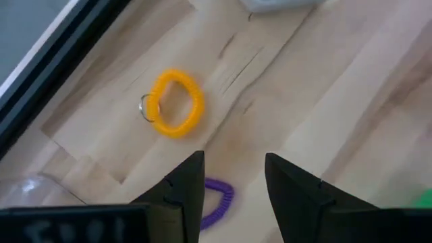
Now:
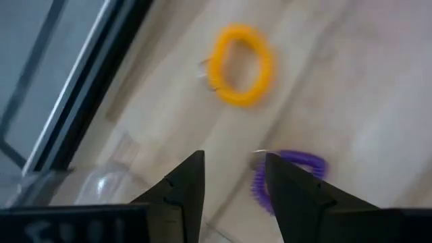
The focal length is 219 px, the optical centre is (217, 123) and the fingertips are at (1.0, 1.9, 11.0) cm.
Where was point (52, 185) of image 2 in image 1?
out of view
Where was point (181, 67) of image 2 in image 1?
[123, 97]
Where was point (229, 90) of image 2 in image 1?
[164, 123]
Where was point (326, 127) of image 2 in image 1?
[241, 159]
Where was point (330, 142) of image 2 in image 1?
[241, 172]
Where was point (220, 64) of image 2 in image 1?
[159, 100]
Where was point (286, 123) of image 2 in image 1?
[208, 155]
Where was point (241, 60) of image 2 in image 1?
[177, 99]
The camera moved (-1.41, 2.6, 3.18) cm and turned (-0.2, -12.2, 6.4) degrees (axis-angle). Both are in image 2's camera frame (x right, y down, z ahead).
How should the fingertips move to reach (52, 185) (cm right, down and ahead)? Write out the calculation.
Same point in image 1: out of view, so can't triangulate
Depth by eye ≈ 19.9 cm
Right of the camera ≈ -15.2 cm
Down from the camera ≈ 5.7 cm
From the fingertips = (right, down, depth) - fingertips = (-15.2, 5.7, 19.9) - (1.0, 1.9, 11.0) = (-16.2, 3.8, 8.9) cm
Would closing now pinch that exact spot? no
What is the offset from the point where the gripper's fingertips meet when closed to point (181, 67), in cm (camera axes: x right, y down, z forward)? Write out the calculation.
Same point in image 1: (123, 97)
Lens distortion: small
Corrected for the turn = (123, 97) rotated by (0.2, 12.2, -6.4) degrees = (172, 105)
Parallax in y = 105 - 67 = 38 px
Pixels from centre = 105 - 123 = -18 px
Depth = (focal length · move down - pixels from centre · move ahead) / parallax = (219 · 2.6 - (-18) · 3.18) / 38 = (569.4 - (-57.24)) / 38 = 626.64 / 38 = 16.5 cm
Right of the camera = (x - centre x) · depth / focal length = (181 - 217) · 16.5 / 219 = -2.7 cm
Down from the camera = (y - centre y) · depth / focal length = (67 - 123) · 16.5 / 219 = -4.2 cm
From the fingertips = (right, down, depth) - fingertips = (-2.7, -4.2, 16.5) - (1.0, 1.9, 11.0) = (-3.7, -6.1, 5.5) cm
Would closing now pinch that exact spot? no
